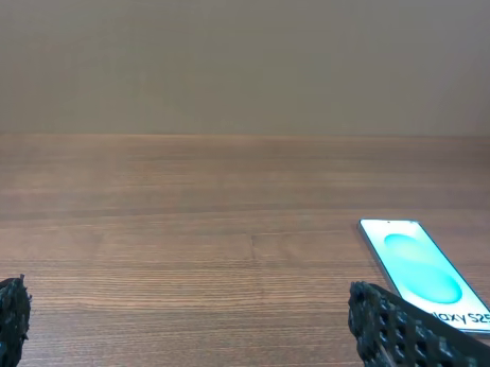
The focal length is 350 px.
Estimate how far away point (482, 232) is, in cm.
39.6
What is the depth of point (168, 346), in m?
0.269
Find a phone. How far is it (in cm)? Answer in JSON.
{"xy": [430, 283], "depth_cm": 31.9}
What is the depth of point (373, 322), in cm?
8.8
